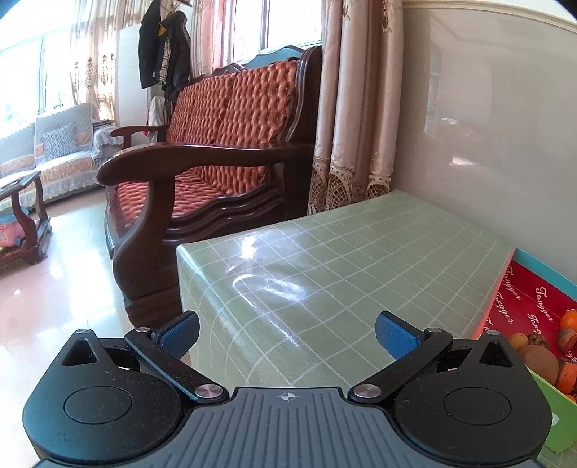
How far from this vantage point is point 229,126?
3.276 feet

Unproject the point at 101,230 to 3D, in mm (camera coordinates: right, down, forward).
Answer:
(-1139, -113, 1357)

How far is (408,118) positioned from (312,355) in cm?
63.7

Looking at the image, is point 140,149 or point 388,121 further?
point 388,121

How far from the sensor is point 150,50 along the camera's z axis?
4.942 feet

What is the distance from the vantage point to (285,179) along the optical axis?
30.17 inches

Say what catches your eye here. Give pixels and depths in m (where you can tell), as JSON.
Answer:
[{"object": "lace curtain", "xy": [346, 126]}, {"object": "wooden armchair", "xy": [216, 158], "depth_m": 0.590}]

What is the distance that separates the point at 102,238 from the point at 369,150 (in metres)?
1.446

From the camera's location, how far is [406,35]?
48.9 cm

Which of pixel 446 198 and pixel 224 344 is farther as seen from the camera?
pixel 446 198

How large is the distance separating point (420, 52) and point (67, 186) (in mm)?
2646

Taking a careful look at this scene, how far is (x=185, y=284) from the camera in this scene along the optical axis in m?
0.331

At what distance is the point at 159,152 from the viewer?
1.626 feet

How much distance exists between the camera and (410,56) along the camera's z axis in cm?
50.9

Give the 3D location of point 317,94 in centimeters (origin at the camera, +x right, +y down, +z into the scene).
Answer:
(8.7, -45.3, 69.4)

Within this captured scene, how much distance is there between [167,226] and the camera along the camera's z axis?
60.6 cm

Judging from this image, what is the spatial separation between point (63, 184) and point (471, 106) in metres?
2.756

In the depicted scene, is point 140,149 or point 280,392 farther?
point 140,149
